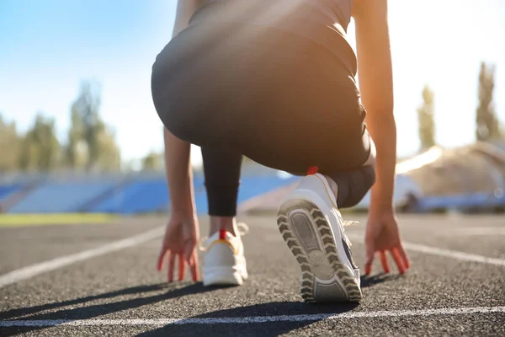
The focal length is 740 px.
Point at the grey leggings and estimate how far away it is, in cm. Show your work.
Position in the image: (263, 107)
Opposite edges: (155, 61), (370, 152)
Apparent size = sqrt((370 - 155)**2 + (152 - 61)**2) = 233 px
Physical size ~ 43.3 cm
Depth = focal length * physical size / apparent size = 740 * 43.3 / 233 = 137.5 cm
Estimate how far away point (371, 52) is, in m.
1.618
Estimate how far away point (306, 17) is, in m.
1.332
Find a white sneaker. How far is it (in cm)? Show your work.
Position in the image: (319, 243)
Opposite edges: (302, 179), (337, 300)
Apparent size = sqrt((337 - 302)**2 + (300 - 179)**2) = 126 px
Physical size ~ 23.9 cm
Depth = focal length * physical size / apparent size = 740 * 23.9 / 126 = 140.4 cm
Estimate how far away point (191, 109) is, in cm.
138.1
